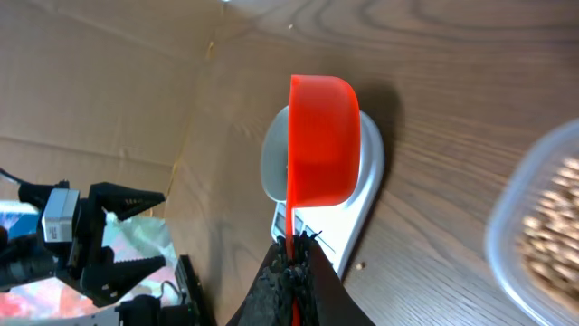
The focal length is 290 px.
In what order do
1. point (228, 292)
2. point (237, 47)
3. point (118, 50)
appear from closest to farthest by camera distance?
point (228, 292), point (237, 47), point (118, 50)

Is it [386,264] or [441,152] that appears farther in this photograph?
[386,264]

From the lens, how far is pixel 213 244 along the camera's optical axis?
0.69 m

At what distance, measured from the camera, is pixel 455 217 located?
0.26m

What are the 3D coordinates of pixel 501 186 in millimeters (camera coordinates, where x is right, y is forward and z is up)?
(174, 236, -21)

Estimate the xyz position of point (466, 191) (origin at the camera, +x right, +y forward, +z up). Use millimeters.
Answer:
(158, 257, -27)

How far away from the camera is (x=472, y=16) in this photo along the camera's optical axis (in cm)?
28.1

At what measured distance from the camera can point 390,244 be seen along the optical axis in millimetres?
308

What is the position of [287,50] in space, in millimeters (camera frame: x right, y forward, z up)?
(1, 567, 215)

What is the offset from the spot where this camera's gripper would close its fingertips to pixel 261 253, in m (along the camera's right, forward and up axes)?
(-0.044, 0.414, -0.124)

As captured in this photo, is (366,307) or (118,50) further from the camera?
(118,50)

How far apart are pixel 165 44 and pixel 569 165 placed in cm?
102.3

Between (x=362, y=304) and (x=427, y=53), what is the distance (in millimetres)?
282

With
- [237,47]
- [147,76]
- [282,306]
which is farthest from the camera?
[147,76]

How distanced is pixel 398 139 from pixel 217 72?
0.71 metres

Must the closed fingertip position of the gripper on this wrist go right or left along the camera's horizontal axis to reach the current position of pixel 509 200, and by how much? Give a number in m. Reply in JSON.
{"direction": "right", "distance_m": 0.131}

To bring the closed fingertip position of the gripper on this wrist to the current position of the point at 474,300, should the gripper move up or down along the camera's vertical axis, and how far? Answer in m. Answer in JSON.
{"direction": "down", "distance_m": 0.078}

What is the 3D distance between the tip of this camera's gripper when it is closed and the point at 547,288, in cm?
16.1

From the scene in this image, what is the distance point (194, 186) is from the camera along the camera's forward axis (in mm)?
879

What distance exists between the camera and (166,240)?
1.16 meters

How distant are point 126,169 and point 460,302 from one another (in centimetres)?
104.1

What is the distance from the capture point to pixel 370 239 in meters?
0.33

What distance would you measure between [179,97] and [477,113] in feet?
3.09

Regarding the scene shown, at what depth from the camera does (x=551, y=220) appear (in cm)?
16.6

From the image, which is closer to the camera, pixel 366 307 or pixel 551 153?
pixel 551 153

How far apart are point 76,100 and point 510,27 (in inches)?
40.73

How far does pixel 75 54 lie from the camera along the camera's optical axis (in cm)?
83.7
